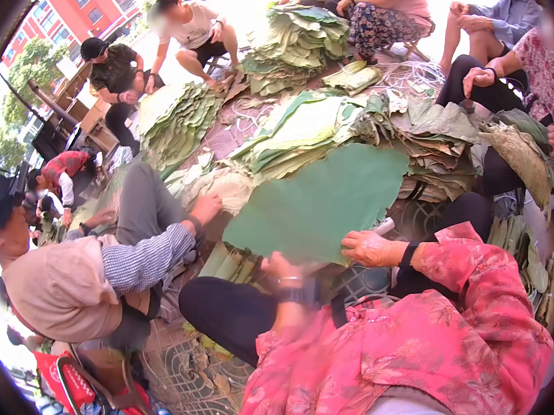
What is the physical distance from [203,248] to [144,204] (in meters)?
0.357

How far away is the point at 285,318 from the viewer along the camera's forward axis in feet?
1.272

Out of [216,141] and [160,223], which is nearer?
[160,223]

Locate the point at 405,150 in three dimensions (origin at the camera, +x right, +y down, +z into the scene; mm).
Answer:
(372, -164, 520)

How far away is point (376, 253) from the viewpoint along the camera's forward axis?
0.405 metres

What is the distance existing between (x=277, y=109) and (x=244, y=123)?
19.6 cm

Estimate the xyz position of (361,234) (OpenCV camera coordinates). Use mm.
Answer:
(193, 63, 459)

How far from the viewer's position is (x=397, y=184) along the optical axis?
1.689ft

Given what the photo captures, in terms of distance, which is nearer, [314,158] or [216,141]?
[314,158]

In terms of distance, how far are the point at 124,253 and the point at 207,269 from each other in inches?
16.15

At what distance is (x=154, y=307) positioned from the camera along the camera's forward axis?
526mm

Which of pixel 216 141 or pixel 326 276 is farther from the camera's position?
pixel 216 141

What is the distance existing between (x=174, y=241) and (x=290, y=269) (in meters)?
0.287

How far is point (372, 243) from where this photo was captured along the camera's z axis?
1.375 ft

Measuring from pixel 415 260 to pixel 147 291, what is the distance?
66.5 cm

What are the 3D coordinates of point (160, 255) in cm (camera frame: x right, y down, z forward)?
(-27.1, 11.3, 43.3)

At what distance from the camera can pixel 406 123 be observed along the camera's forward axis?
1.725 ft

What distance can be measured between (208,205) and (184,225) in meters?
0.114

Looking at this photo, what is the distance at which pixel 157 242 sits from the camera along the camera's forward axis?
445 mm

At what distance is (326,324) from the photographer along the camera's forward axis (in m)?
0.368

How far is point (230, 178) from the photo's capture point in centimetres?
90.2
